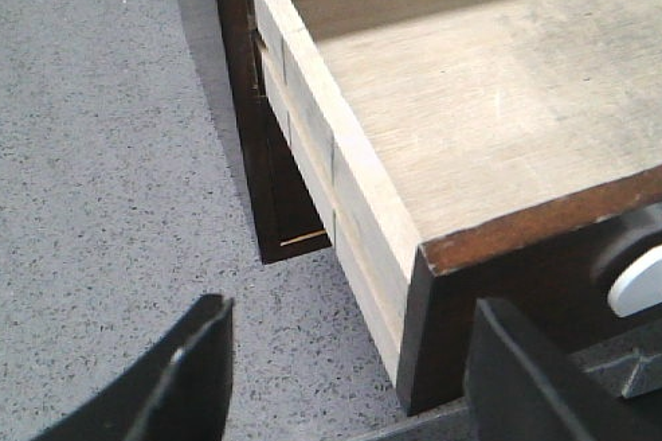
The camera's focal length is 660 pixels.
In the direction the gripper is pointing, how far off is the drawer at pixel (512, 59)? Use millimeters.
202mm.
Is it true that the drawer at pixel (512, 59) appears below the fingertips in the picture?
No.
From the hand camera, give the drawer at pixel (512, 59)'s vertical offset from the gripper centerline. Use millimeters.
6mm up.
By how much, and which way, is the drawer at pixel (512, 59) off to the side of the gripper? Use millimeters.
76mm to the right.
